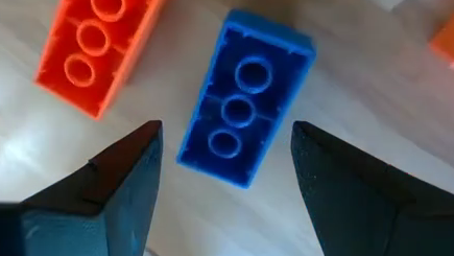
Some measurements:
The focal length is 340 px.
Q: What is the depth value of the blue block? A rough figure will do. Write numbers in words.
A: Twelve centimetres.
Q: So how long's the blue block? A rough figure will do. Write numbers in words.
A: Seven centimetres.
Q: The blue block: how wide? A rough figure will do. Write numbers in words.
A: Three centimetres.
